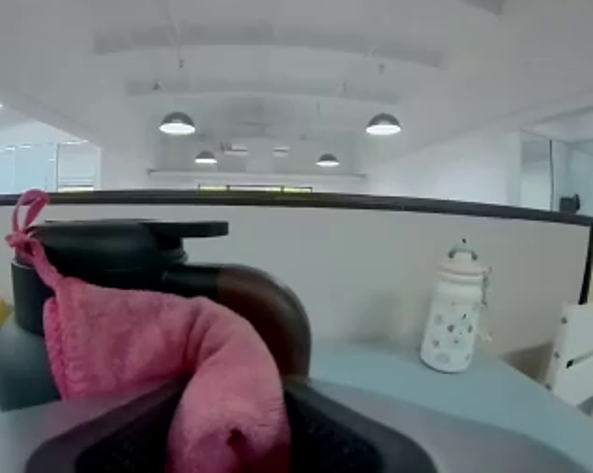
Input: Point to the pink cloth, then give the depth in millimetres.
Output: 191,438, 69 mm
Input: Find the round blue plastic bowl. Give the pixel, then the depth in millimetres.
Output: I don't see the round blue plastic bowl anywhere in the frame.
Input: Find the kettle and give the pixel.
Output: 101,245
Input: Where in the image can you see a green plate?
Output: No green plate in view, so I can't say.
